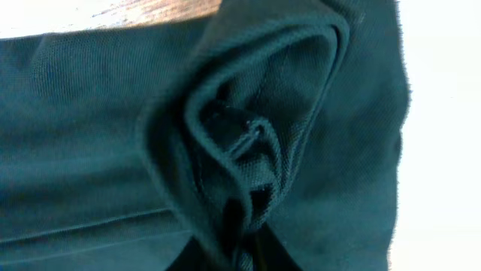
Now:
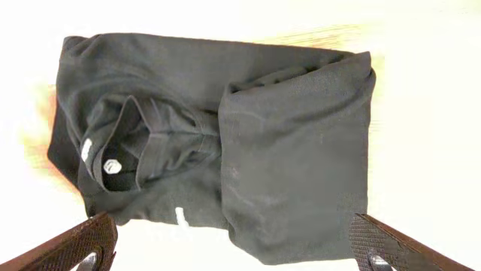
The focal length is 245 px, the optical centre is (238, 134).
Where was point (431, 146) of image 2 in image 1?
[477, 128]
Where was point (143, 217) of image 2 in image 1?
out of view
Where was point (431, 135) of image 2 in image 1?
[477, 111]
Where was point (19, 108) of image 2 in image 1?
out of view
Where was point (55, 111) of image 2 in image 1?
out of view
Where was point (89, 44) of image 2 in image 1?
out of view
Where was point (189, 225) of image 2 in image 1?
out of view
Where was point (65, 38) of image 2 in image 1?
out of view
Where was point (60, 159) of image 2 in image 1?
out of view
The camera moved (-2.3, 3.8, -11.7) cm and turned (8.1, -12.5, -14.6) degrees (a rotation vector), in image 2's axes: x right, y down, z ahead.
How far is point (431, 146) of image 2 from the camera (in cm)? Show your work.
In image 1: (477, 128)
Lens distortion: small
With the camera's turn undone = (477, 128) rotated by (-8.1, 12.5, 14.6) degrees = (608, 256)
Shift in x = 608 - 431 = 177 px
Pixels from centre = 608 - 238 = 370 px
Depth = (focal length * move right - pixels from centre * move ahead) / shift = (245 * (-2.3) - 370 * (-11.7)) / 177 = (-563.5 - (-4329)) / 177 = 3765.5 / 177 = 21.3 cm
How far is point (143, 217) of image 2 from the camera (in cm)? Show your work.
In image 1: out of view, so can't triangulate
Estimated depth ~ 30.6 cm
